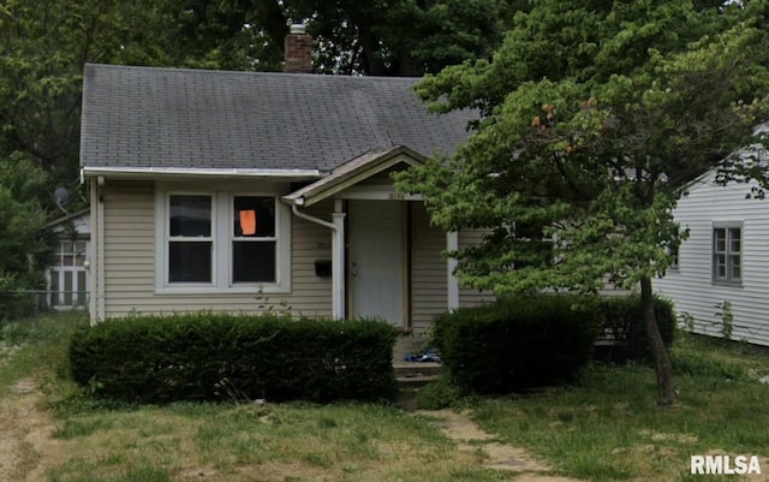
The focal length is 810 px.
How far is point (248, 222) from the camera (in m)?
11.74
